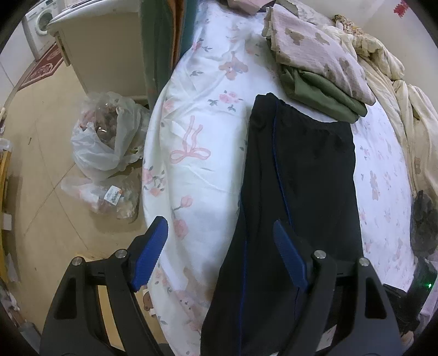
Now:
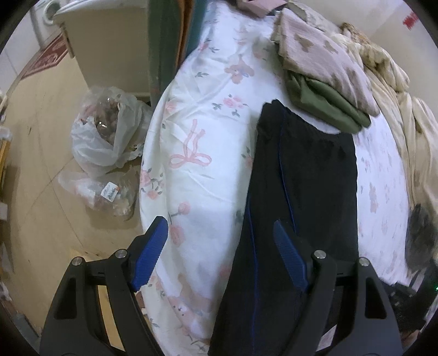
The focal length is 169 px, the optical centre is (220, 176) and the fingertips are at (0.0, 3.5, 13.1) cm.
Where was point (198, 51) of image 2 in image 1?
[192, 51]
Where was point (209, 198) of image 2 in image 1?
[210, 190]
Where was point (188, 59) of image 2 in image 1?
[183, 59]
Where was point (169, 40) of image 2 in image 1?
[163, 41]
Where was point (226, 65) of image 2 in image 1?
[220, 63]
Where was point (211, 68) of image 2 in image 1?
[205, 66]
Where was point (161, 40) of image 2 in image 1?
[155, 42]
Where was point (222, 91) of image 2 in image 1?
[218, 87]
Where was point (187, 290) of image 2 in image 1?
[193, 283]
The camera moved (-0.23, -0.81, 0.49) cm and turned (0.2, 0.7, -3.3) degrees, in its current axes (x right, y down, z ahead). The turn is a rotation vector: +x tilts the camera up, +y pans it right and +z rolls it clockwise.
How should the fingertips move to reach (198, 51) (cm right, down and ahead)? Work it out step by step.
In image 1: (192, 51)
Lens distortion: too large to triangulate
Depth by eye ≈ 21.8 cm
Right of the camera ≈ -3.6 cm
Down from the camera ≈ -20.2 cm
Offset = (right, down, depth) − fingertips = (-3.6, -20.2, 21.8) − (0.0, 3.5, 13.1) = (-3.6, -23.7, 8.7) cm
Between the fingers? no
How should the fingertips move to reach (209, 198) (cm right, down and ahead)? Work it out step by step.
In image 1: (210, 190)
Lens distortion: small
Without the rotation = (210, 190) rotated by (-0.2, -0.7, 3.3) degrees = (207, 190)
Shift in y = 190 − 198 = -8 px, too small to triangulate
Depth by eye ≈ 17.5 cm
Right of the camera = (x − centre x) × depth ÷ focal length = (209 − 220) × 17.5 ÷ 169 = -1.1 cm
Down from the camera = (y − centre y) × depth ÷ focal length = (198 − 176) × 17.5 ÷ 169 = 2.3 cm
Offset = (right, down, depth) − fingertips = (-1.1, 2.3, 17.5) − (0.0, 3.5, 13.1) = (-1.1, -1.2, 4.4) cm
Between the fingers? no
